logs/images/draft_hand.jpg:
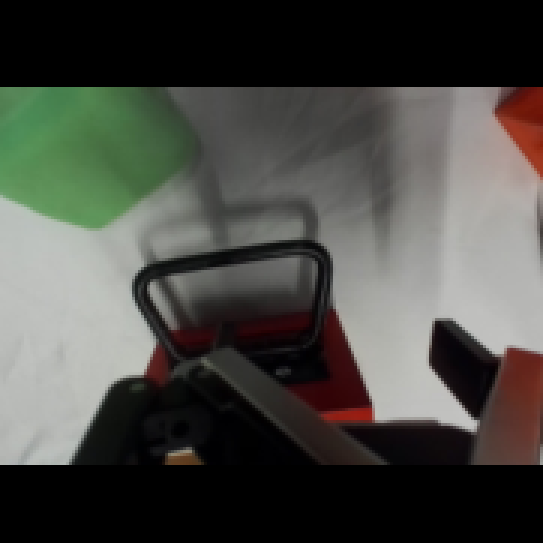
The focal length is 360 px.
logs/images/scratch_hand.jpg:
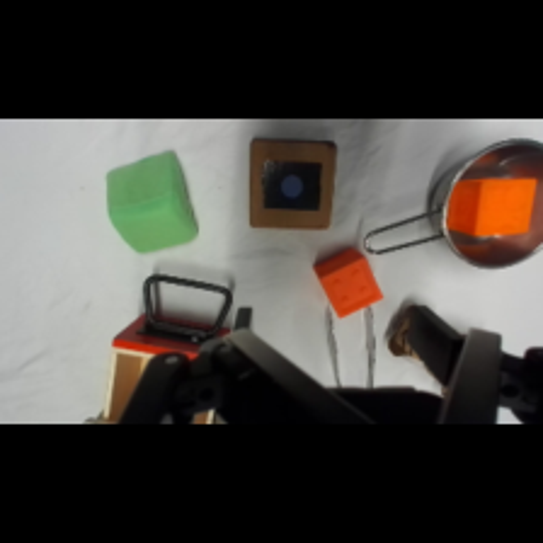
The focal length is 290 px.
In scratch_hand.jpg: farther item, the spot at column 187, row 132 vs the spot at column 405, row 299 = the spot at column 405, row 299
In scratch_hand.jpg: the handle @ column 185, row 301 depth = 15.2 in
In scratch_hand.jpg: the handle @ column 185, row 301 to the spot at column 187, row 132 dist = 8.1 in
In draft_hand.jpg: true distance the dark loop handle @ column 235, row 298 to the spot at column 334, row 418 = 3.9 in
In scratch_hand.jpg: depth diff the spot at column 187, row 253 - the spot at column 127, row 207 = 2.4 in
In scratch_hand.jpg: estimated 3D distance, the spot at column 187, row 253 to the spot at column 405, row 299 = 11.6 in
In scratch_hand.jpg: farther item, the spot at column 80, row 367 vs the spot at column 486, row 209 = the spot at column 80, row 367
